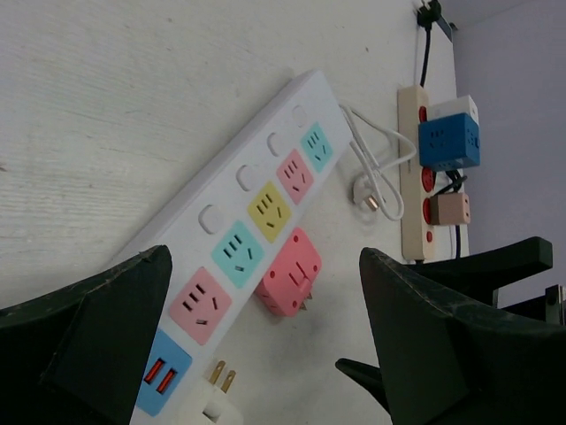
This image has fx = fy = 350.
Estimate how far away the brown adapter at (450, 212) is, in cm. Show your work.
Physical span ≈ 4.1 cm
Edge pixels: (450, 193), (450, 224)
Span in pixels = 224 - 193 = 31 px
Distance from the camera = focal length * physical span / span in pixels = 350 * 4.1 / 31 = 46.3 cm
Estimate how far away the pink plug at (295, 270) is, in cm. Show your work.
Physical span ≈ 6.7 cm
Edge pixels: (270, 310), (312, 245)
Span in pixels = sqrt((312 - 270)^2 + (310 - 245)^2) = 77 px
Distance from the camera = focal length * physical span / span in pixels = 350 * 6.7 / 77 = 30.5 cm
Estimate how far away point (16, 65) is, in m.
0.172
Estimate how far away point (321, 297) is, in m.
0.339
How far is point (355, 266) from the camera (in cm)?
38.7
